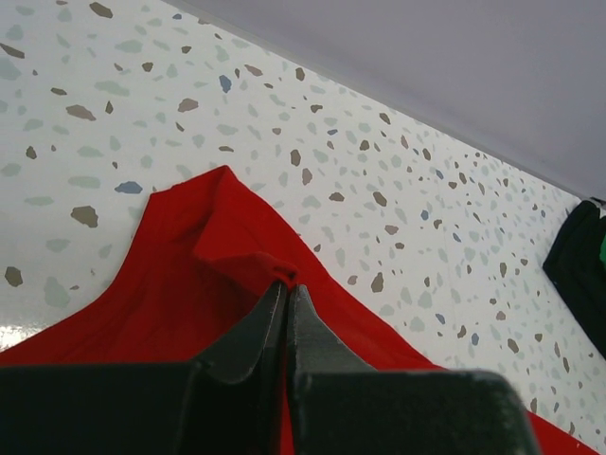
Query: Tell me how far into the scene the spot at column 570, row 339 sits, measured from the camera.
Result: about 20.7 inches
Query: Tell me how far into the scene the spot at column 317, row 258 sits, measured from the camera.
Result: about 13.9 inches
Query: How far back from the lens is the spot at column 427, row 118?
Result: about 21.5 inches
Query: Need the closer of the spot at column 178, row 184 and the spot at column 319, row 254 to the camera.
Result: the spot at column 178, row 184
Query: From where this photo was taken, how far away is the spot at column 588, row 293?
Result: about 20.8 inches
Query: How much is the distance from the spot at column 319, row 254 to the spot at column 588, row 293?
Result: about 17.1 inches
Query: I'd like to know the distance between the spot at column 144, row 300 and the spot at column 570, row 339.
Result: about 22.5 inches
